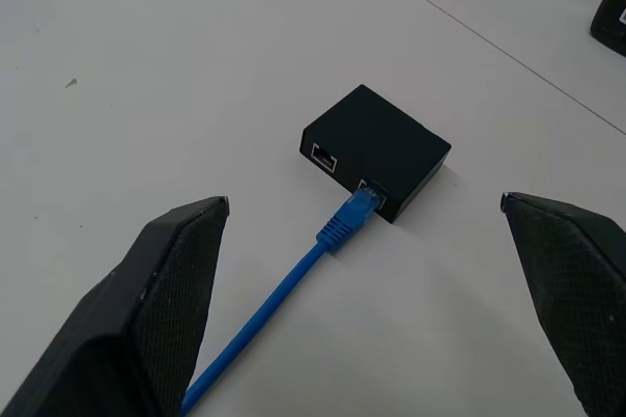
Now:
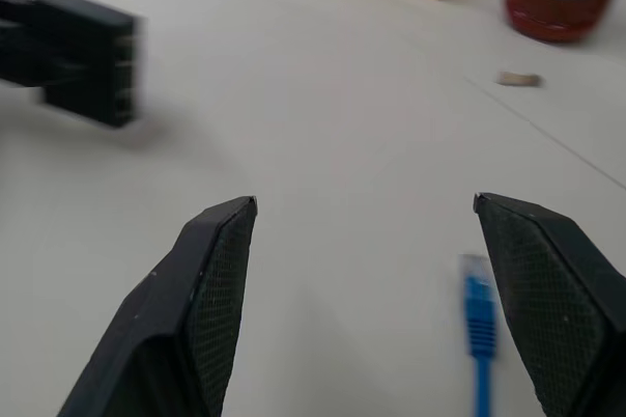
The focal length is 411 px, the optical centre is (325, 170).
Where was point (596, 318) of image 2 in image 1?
on the gripper
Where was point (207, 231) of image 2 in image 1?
on the gripper
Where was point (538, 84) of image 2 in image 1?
out of view
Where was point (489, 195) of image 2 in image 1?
on the gripper
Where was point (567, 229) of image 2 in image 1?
on the gripper
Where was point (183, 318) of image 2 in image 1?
on the gripper
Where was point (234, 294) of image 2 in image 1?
on the gripper
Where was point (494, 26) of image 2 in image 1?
out of view
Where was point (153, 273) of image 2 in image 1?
on the gripper
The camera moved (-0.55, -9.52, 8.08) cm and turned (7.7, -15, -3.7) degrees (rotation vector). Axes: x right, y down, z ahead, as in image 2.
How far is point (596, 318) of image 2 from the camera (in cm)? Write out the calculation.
Same point in image 1: it moves with the camera, so can't triangulate
Estimated depth ~ 5.8 cm
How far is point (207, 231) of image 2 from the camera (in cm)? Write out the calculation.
Same point in image 1: it moves with the camera, so can't triangulate
Estimated depth ~ 7.5 cm
